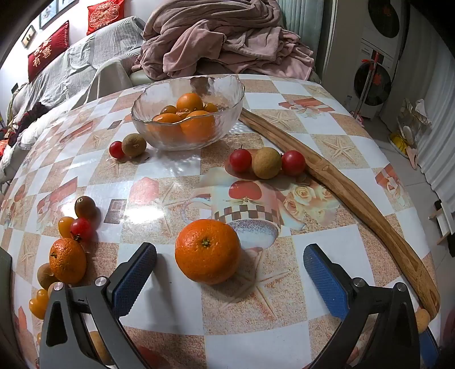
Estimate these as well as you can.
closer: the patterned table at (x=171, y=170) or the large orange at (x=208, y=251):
the large orange
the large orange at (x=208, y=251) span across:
36 millimetres
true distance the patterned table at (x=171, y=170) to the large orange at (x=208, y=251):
100 millimetres
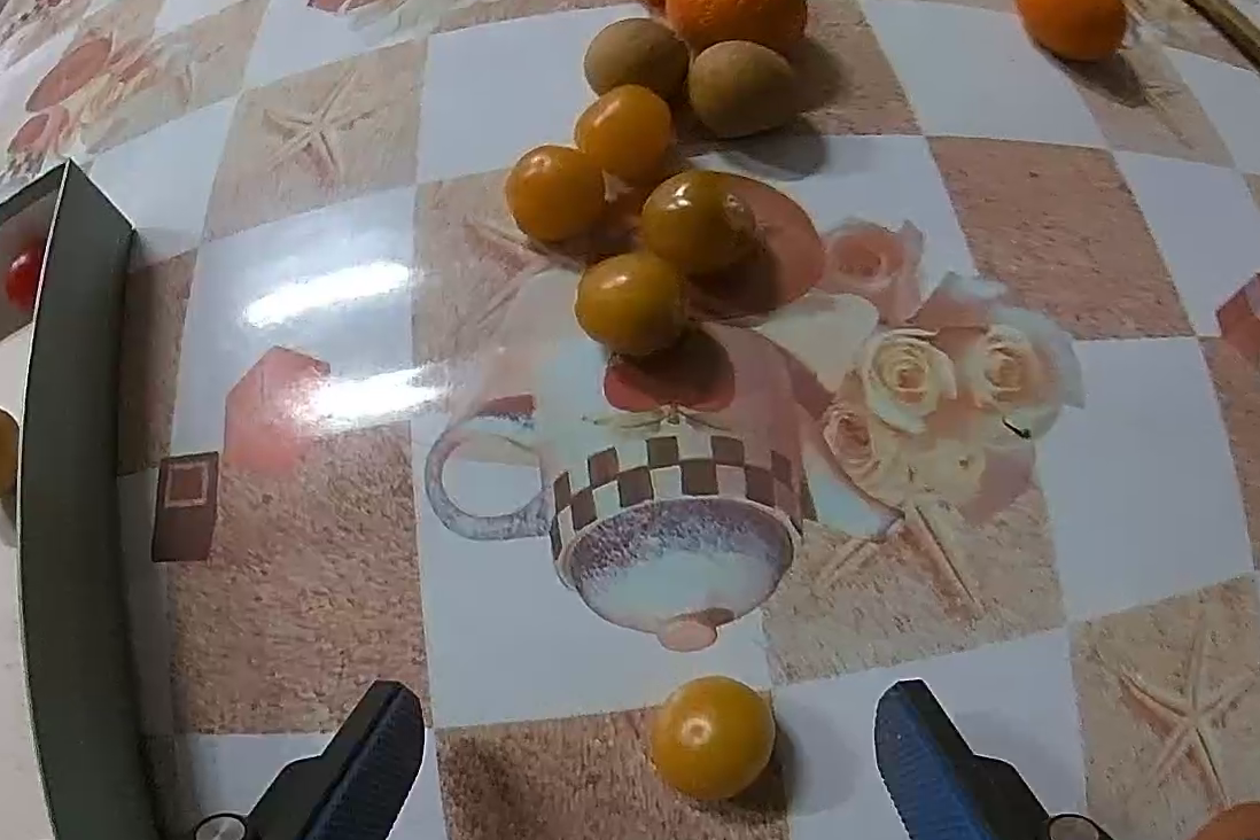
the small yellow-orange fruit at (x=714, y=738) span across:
21 millimetres
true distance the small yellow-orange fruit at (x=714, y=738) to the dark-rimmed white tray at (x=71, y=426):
157 millimetres
